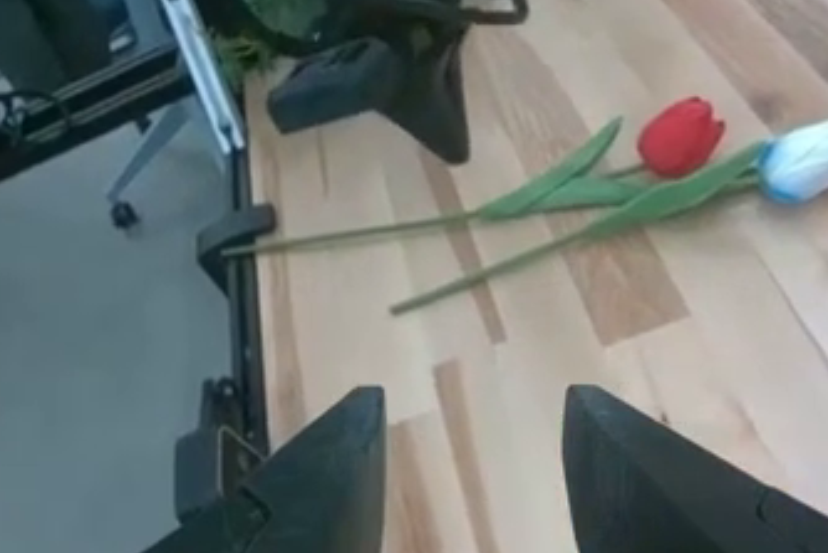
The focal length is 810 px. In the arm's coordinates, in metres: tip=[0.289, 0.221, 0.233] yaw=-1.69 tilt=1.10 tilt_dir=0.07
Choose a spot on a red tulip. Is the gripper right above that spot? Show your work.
Red tulip: pixel (680, 137)
Spot straight below the gripper: below the image
Offset right in the image ≈ 0.068 m
Offset up in the image ≈ 0.287 m
Image right, in the arm's axes = (cos(yaw), sin(yaw)) = (cos(-1.69), sin(-1.69)) = (-0.119, -0.993)
Image up, in the arm's axes = (-sin(yaw), cos(yaw)) = (0.993, -0.119)
Move = offset right × image right + offset up × image up = 0.068 × (-0.119, -0.993) + 0.287 × (0.993, -0.119) = (0.277, -0.102) m
New position = tip + move = (0.289, 0.221) + (0.277, -0.102) = (0.566, 0.119) m
Length of the move = √(0.277² + (-0.102)²) = 0.295 m
Lined up (within 0.02 m)? 0.295 ≥ 0.02, so no
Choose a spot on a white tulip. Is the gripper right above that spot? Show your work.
White tulip: pixel (811, 157)
Spot straight below the gripper: below the image
Offset right in the image ≈ 0.123 m
Offset up in the image ≈ 0.245 m
Image right, in the arm's axes = (cos(yaw), sin(yaw)) = (cos(-1.69), sin(-1.69)) = (-0.119, -0.993)
Image up, in the arm's axes = (-sin(yaw), cos(yaw)) = (0.993, -0.119)
Move = offset right × image right + offset up × image up = 0.123 × (-0.119, -0.993) + 0.245 × (0.993, -0.119) = (0.229, -0.151) m
New position = tip + move = (0.289, 0.221) + (0.229, -0.151) = (0.518, 0.070) m
Length of the move = √(0.229² + (-0.151)²) = 0.274 m
Lined up (within 0.02 m)? 0.274 ≥ 0.02, so no
